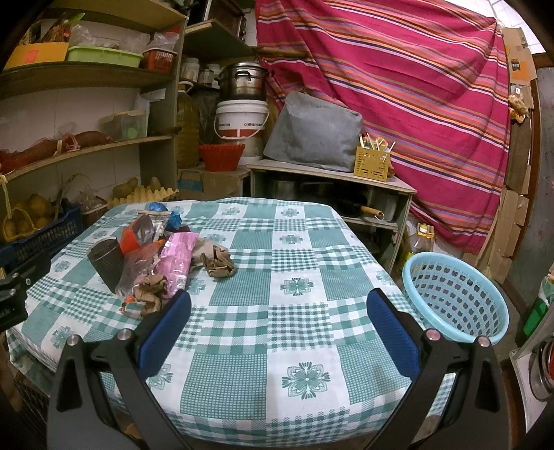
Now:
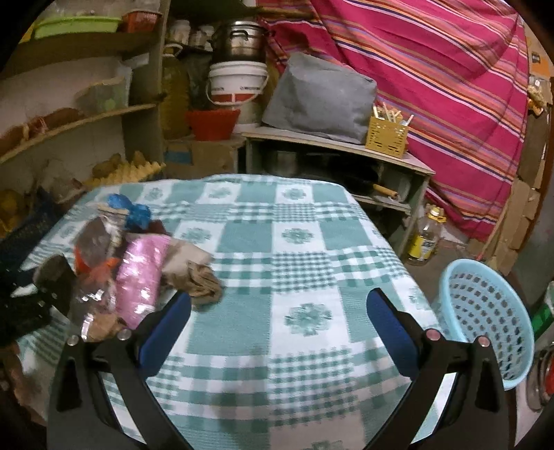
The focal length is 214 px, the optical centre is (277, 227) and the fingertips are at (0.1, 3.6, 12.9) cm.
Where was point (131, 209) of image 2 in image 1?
[169, 213]
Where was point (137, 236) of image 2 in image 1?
[172, 233]
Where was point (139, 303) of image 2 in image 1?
[175, 273]
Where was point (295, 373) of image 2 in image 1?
[286, 316]
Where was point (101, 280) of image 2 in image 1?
[149, 255]
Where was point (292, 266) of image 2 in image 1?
[286, 256]
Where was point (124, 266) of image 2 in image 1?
[165, 248]
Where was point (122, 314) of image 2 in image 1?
[165, 277]
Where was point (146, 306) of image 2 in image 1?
[181, 275]
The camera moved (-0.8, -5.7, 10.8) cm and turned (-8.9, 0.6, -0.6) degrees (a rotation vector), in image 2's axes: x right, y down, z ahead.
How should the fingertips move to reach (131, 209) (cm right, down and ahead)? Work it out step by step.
Match in image 1: (169, 213)
Lens distortion: too large to triangulate
Depth ≈ 23.5 cm
Right of the camera ≈ -19.5 cm
Down from the camera ≈ -2.3 cm
Offset = (right, down, depth) - fingertips = (-19.5, -2.3, 23.5) - (0.1, 3.6, 12.9) = (-19.6, -5.9, 10.6) cm
If I closed now, would that point be between the fingertips? no
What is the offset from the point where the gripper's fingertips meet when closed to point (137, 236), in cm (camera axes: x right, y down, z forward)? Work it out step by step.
Match in image 1: (172, 233)
Lens distortion: large, but it mostly cancels out here
With the camera's turn undone = (172, 233) rotated by (8.9, -0.6, 0.6) degrees = (168, 198)
Parallax in y = 198 - 236 = -38 px
Pixels from centre = 198 - 227 = -29 px
Depth = (focal length × move down - pixels from centre × move ahead) / parallax = (214 × (-5.7) - (-29) × 10.8) / (-38) = (-1219.8 - (-313.2)) / (-38) = -906.6 / (-38) = 23.9 cm
Right of the camera ≈ -18.6 cm
Down from the camera ≈ 1.2 cm
Offset = (right, down, depth) - fingertips = (-18.6, 1.2, 23.9) - (0.1, 3.6, 12.9) = (-18.7, -2.4, 11.0) cm
If I closed now, would that point be between the fingertips? no
